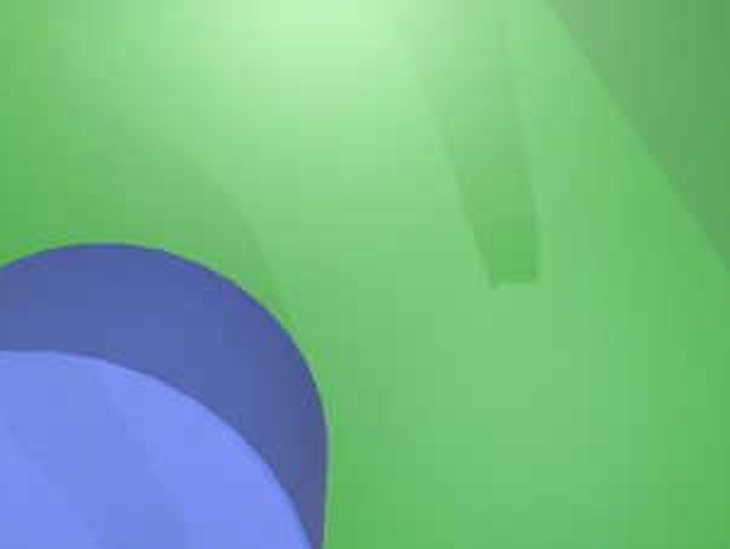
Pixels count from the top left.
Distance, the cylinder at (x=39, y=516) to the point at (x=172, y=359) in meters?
0.022
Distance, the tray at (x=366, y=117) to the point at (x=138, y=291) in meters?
0.038
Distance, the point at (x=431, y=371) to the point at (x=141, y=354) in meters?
0.052
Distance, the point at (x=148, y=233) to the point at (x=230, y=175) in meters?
0.014
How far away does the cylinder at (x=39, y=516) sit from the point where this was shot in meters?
0.131
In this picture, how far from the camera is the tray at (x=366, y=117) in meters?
0.159
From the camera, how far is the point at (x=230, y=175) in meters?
0.162
